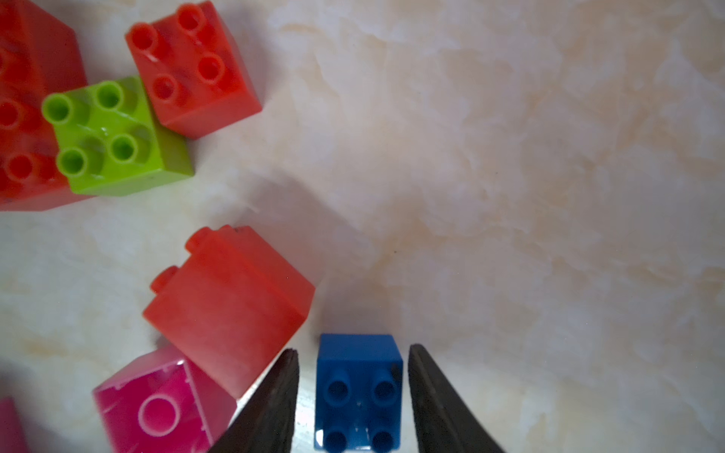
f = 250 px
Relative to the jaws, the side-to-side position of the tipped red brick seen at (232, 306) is four centimetres left.
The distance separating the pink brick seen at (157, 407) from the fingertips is seven centimetres.
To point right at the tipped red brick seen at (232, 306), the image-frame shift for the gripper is up.
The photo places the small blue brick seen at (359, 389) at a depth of nine centimetres.
